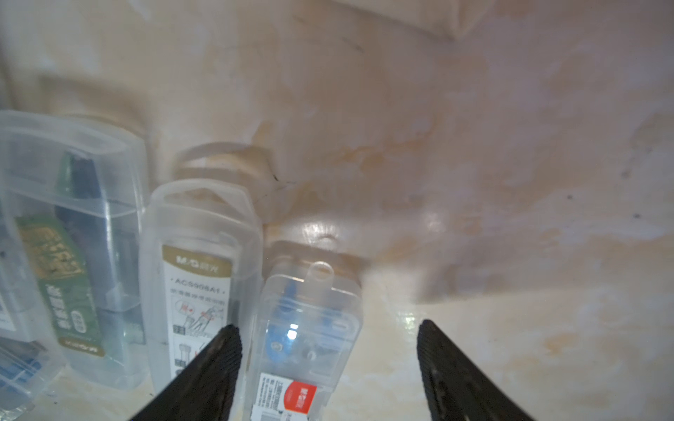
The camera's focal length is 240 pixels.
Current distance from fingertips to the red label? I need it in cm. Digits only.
3.6

